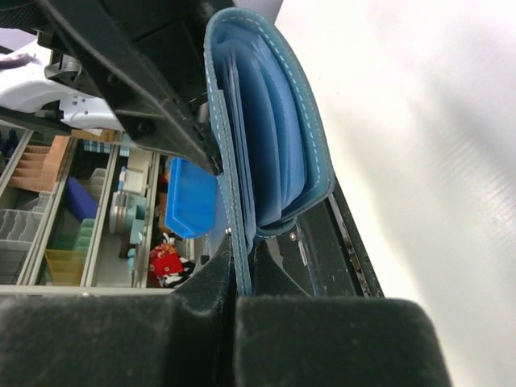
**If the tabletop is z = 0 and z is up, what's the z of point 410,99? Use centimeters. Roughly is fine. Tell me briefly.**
Its height is 0 centimetres.

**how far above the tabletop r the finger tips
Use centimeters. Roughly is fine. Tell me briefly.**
The drop is 15 centimetres.

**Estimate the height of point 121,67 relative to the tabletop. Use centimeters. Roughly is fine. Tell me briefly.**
Its height is 22 centimetres.

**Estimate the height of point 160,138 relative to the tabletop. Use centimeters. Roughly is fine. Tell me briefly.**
Its height is 20 centimetres.

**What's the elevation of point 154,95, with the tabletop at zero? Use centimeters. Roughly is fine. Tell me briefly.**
It's 20 centimetres up.

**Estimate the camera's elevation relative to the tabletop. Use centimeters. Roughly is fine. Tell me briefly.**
It's 20 centimetres up.

